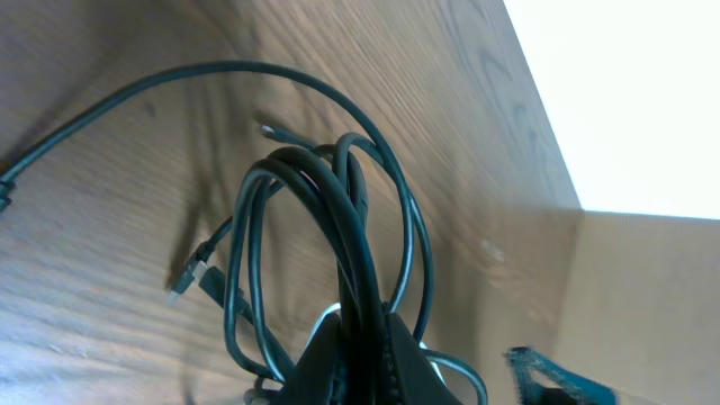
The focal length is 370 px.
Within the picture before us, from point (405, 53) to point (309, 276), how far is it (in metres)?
0.23

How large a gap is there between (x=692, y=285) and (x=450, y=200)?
702 millimetres

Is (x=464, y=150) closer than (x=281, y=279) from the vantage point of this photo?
No

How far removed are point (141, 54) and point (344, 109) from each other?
14.5cm

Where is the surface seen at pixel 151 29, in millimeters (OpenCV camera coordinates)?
(-111, -91, 189)

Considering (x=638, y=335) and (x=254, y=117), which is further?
(x=638, y=335)

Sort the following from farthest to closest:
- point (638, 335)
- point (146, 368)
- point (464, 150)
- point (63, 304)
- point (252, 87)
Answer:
point (638, 335), point (464, 150), point (252, 87), point (146, 368), point (63, 304)

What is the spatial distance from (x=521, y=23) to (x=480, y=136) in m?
0.20

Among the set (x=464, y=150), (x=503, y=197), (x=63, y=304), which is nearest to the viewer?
(x=63, y=304)

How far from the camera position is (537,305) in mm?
745

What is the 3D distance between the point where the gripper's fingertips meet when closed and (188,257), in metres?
0.16

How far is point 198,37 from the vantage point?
0.679ft

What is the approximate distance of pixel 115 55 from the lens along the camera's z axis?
17.8 centimetres

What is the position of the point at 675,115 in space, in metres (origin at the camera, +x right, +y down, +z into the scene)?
(0.514, -0.144, 0.594)

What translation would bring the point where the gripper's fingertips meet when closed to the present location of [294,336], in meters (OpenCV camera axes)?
(-0.052, 0.069, 0.183)

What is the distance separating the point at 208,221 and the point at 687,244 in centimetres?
100.4

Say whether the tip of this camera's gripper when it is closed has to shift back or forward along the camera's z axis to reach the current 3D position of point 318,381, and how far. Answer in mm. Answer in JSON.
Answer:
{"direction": "back", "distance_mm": 34}

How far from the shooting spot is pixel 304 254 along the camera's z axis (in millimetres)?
279

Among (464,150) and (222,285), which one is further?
(464,150)

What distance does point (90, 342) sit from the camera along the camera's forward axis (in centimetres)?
18.1

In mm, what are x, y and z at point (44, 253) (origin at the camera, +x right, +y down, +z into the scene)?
(-146, 23, 165)

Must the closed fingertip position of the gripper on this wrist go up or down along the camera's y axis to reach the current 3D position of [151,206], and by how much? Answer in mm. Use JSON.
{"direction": "up", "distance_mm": 32}

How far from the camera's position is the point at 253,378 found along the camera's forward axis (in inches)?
10.01

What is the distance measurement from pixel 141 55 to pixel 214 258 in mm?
119

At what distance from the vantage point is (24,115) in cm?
15.6

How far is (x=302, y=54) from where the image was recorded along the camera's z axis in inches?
10.31

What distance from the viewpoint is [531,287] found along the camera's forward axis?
0.70m
